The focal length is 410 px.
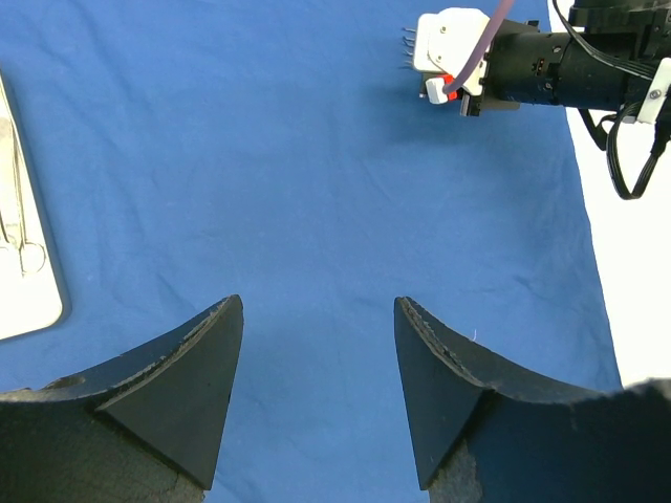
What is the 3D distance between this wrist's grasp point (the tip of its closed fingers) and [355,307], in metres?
0.25

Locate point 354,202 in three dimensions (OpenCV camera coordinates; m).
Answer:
(0.021, -0.053, 0.410)

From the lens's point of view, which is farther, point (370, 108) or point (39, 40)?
point (370, 108)

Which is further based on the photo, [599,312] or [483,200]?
[599,312]

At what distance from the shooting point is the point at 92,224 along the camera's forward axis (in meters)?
0.32

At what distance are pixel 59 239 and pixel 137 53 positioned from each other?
17.0cm

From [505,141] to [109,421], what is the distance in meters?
0.52

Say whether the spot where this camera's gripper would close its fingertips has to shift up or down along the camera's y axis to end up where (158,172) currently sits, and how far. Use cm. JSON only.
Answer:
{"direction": "up", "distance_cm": 8.7}

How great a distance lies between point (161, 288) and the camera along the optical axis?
0.34 metres

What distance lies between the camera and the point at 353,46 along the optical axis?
1.413ft

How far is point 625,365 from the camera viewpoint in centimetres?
52.6

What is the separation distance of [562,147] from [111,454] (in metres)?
0.59

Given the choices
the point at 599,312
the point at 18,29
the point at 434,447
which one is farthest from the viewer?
the point at 599,312

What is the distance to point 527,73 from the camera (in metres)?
0.34

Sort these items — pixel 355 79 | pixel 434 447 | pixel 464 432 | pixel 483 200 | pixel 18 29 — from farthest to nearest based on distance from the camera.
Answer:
pixel 483 200
pixel 355 79
pixel 18 29
pixel 434 447
pixel 464 432

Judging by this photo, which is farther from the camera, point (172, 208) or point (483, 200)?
point (483, 200)

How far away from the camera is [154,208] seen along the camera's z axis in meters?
0.34

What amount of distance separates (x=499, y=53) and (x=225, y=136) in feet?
0.81

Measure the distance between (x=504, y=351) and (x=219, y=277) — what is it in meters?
0.32

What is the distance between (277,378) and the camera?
36.1 cm

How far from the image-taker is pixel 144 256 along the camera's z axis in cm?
33.3

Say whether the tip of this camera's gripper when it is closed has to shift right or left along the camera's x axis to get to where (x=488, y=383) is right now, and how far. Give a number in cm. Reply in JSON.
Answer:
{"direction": "right", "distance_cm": 3.2}

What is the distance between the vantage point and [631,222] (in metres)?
0.56

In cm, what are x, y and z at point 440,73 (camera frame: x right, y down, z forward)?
(8.5, -14.4, 32.3)

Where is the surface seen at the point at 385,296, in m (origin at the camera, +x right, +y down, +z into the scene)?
(0.052, 0.039, 0.410)

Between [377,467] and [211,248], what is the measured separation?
0.834 ft

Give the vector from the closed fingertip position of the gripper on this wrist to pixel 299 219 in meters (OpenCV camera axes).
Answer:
(-0.027, -0.051, 0.237)
